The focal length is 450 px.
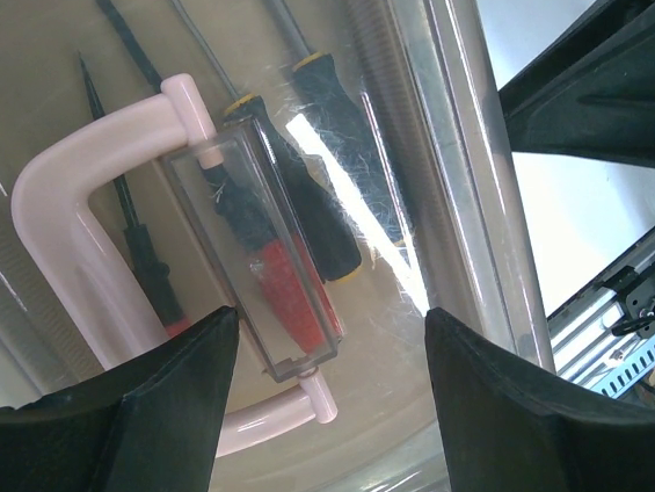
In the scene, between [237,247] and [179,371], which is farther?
[237,247]

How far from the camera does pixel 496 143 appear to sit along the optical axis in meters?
0.178

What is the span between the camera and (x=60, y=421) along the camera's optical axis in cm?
5.8

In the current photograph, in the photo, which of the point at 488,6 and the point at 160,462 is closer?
the point at 160,462

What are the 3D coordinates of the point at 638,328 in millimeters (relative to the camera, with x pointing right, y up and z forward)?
(336, -90, 469)

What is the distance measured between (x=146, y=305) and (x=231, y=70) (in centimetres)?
12.2

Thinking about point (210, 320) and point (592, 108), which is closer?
point (210, 320)

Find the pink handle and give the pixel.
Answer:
(59, 205)

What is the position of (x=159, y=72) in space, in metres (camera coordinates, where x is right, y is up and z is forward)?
(-0.079, 0.082, 0.216)

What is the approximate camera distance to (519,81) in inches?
8.31

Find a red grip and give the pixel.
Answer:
(285, 289)

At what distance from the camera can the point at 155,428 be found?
8.4 cm

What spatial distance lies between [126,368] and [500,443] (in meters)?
0.075

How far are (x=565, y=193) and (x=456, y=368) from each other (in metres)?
0.368

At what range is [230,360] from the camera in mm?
138

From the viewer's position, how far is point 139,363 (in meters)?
0.096

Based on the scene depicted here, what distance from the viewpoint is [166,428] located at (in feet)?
0.291

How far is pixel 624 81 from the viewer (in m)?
0.170

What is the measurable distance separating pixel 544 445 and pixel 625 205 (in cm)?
46.2
